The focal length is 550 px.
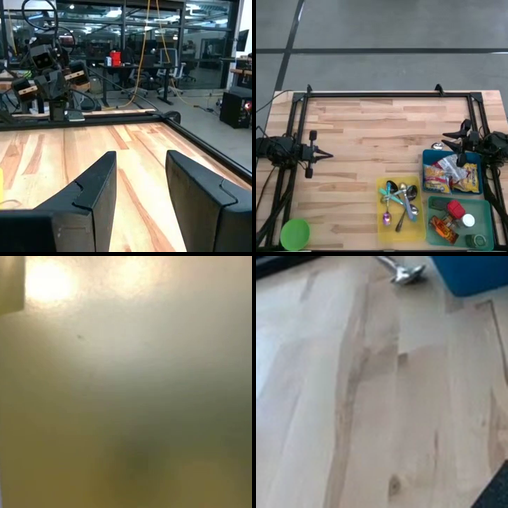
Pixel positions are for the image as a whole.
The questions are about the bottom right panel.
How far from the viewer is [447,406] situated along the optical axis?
381 millimetres

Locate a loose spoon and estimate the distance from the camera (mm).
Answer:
(394, 265), 602 mm

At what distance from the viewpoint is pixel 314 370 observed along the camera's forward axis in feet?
1.656

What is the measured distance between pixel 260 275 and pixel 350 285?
0.670 ft

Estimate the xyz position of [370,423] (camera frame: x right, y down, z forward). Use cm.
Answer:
(-0.6, 3.0, 40.4)

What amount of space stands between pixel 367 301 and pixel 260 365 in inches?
4.90

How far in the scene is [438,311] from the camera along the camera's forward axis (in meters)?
0.501

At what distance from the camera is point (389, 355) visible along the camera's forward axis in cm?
47.3

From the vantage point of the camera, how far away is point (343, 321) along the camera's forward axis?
56.6cm

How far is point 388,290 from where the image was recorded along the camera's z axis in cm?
58.8

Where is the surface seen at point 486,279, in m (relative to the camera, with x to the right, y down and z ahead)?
(0.095, -0.093, 0.489)

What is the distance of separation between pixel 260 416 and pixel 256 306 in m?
0.262

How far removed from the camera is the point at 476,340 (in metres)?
0.436

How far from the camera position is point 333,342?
21.19 inches
